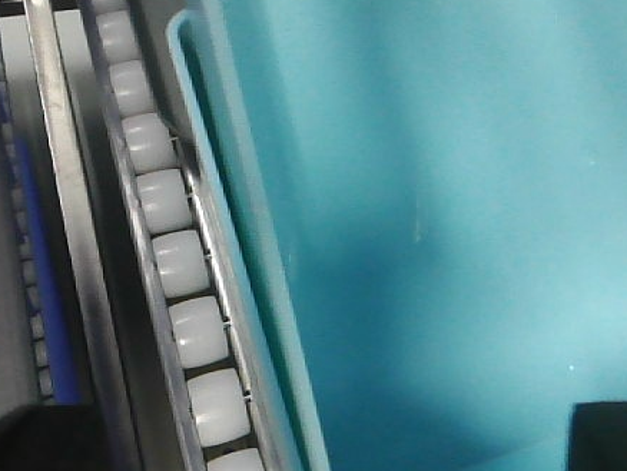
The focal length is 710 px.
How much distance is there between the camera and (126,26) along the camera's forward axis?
0.373 metres

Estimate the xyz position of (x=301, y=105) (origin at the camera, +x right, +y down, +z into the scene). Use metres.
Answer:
(-0.005, -0.052, 0.287)

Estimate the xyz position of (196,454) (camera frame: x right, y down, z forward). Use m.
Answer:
(-0.049, 0.092, 0.300)

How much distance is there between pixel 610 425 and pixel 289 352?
86 millimetres

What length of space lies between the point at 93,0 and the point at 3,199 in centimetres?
13.1

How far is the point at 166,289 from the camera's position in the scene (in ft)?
1.069

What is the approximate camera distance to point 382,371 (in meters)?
0.279

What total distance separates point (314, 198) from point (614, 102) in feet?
0.440

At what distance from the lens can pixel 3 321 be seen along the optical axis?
0.292m

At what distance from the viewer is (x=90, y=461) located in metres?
0.102

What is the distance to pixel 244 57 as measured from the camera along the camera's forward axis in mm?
270

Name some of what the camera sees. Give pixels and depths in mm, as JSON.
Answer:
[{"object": "white roller track", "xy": [183, 305], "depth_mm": 321}, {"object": "light-blue bin", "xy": [491, 219], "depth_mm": 286}]

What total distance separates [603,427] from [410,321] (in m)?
0.185

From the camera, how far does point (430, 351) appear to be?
0.918ft

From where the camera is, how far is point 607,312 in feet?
0.948
